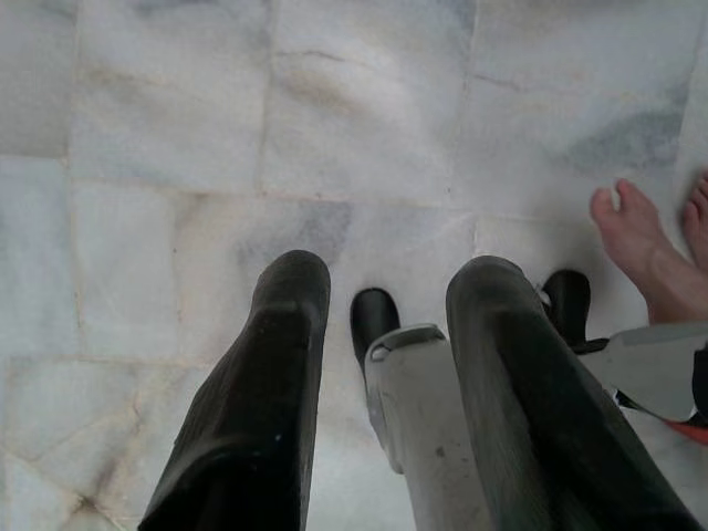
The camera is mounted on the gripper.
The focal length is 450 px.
(1) The spot at (112, 89) and the spot at (688, 274): which one is nearer to the camera?
Solution: the spot at (688, 274)
(2) does the spot at (396, 212) sit further than 10 in away from the lens
Write 1 for yes and 0 for no.
Solution: 1
(3) I want to know how far the spot at (528, 17) is from the camera. A rough figure will do.
Solution: 26 in
(4) What's the distance between the spot at (593, 83) and the spot at (528, 17)? A rough figure will do.
Solution: 5 in
